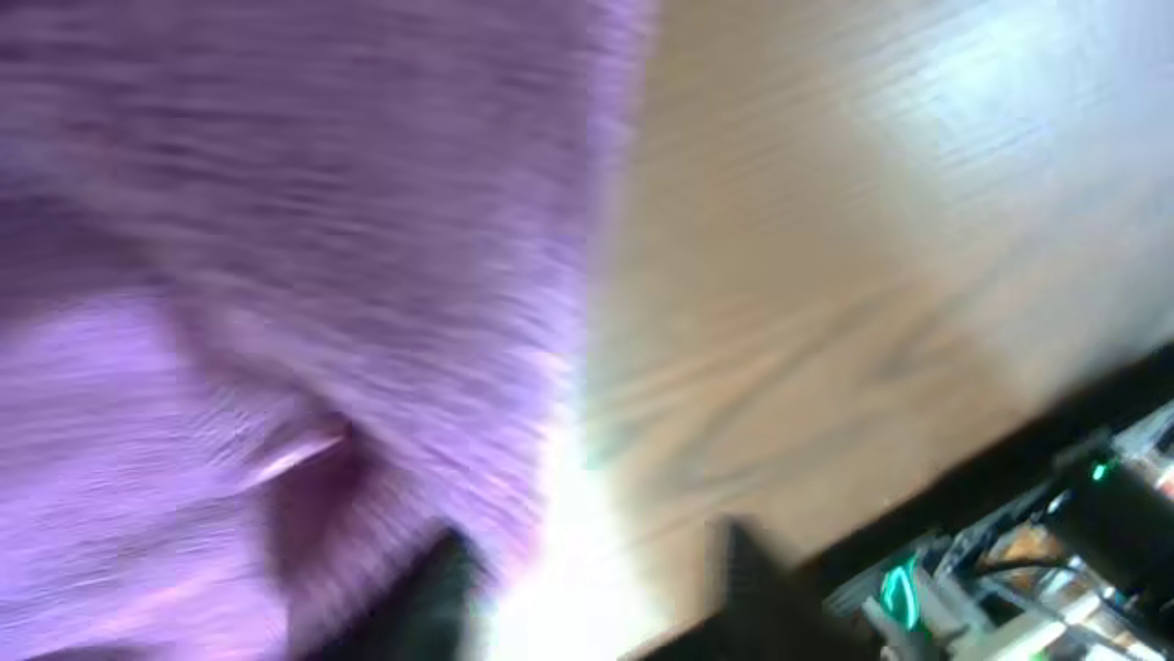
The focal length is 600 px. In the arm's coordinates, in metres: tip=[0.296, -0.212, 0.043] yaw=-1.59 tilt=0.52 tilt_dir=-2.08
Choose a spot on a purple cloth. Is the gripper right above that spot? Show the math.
Purple cloth: at (303, 171)
Spot straight below the gripper: (480, 346)
Gap right in the picture ≈ -0.025 m
Gap up in the picture ≈ 0.046 m
Picture right, in the arm's axes = (cos(yaw), sin(yaw)) = (cos(-1.59), sin(-1.59)) = (-0.019, -1.000)
Picture up, in the arm's axes = (-sin(yaw), cos(yaw)) = (1.000, -0.019)
Move = gap right × picture right + gap up × picture up = -0.025 × (-0.019, -1.000) + 0.046 × (1.000, -0.019) = (0.046, 0.024) m
New position = tip + move = (0.296, -0.212) + (0.046, 0.024) = (0.342, -0.188) m
Length of the move = √(0.046² + 0.024²) = 0.052 m
Lined up (within 0.02 m)? 0.052 ≥ 0.02, so no
